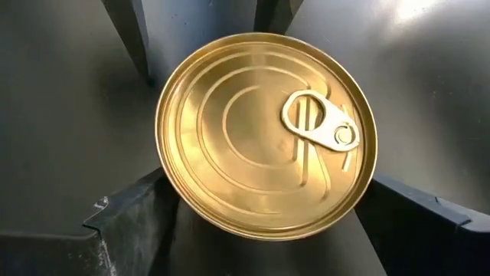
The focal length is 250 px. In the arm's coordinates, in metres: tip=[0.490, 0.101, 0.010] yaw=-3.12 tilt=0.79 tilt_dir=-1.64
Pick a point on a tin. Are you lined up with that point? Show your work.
Tin: pixel (266, 127)
Where the gripper would land if it went straight down: (268, 179)
Error right in the picture ≈ -0.005 m
Error up in the picture ≈ 0.011 m
Picture right, in the arm's axes = (cos(yaw), sin(yaw)) = (cos(-3.12), sin(-3.12)) = (-1.000, -0.022)
Picture up, in the arm's axes = (-sin(yaw), cos(yaw)) = (0.022, -1.000)
Move = error right · picture right + error up · picture up = -0.005 · (-1.000, -0.022) + 0.011 · (0.022, -1.000) = (0.005, -0.011) m
Goal = tip + move = (0.490, 0.101) + (0.005, -0.011) = (0.495, 0.090) m
Length of the move = √(0.005² + (-0.011)²) = 0.012 m
Lined up (within 0.02 m)? 0.012 < 0.02, so yes
